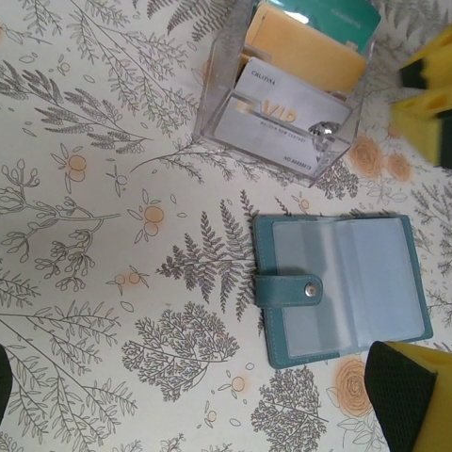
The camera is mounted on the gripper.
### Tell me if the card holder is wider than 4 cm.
Yep.

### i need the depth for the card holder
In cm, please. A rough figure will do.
About 27 cm.

